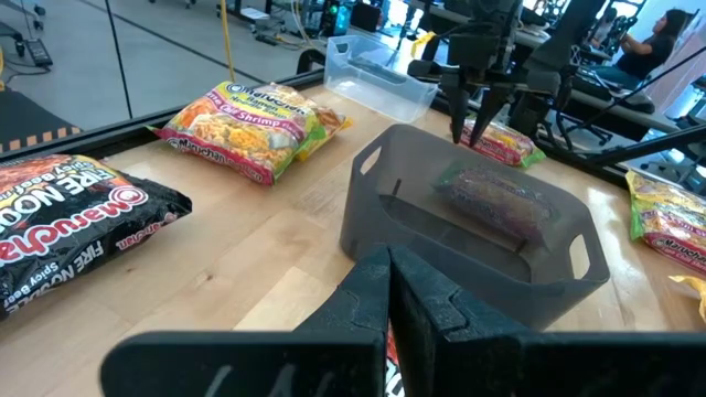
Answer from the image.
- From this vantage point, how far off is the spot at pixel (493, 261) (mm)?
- The camera is separated from the spot at pixel (493, 261) by 357 millimetres.
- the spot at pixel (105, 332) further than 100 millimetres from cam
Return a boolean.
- True
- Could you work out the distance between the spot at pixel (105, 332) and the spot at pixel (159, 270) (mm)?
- Straight-line distance, the spot at pixel (105, 332) to the spot at pixel (159, 270): 51 millimetres.
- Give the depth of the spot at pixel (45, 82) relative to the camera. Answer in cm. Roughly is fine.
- Looking through the camera, the spot at pixel (45, 82) is about 202 centimetres away.
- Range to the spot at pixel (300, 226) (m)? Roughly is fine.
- The range from the camera to the spot at pixel (300, 226) is 0.32 metres.
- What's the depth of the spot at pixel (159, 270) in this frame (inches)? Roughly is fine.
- The spot at pixel (159, 270) is at a depth of 10 inches.
